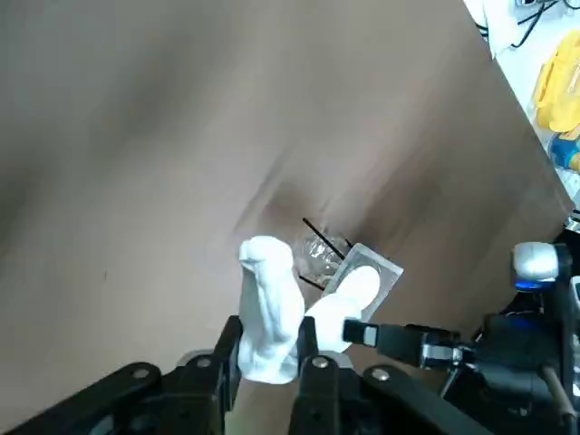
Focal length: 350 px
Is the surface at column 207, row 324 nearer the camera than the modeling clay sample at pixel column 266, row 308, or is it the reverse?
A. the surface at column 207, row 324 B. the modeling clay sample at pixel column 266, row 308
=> B.
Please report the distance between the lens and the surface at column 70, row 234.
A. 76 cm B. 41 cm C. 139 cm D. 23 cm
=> B.
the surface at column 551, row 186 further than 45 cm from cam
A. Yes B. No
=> A.
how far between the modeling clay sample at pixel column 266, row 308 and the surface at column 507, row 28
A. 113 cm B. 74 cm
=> B.
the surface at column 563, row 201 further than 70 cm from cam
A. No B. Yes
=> B.
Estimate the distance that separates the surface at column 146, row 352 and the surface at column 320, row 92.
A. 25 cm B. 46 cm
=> B.
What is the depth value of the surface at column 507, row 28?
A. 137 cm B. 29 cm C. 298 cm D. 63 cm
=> D.
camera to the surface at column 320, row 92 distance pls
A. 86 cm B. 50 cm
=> B.
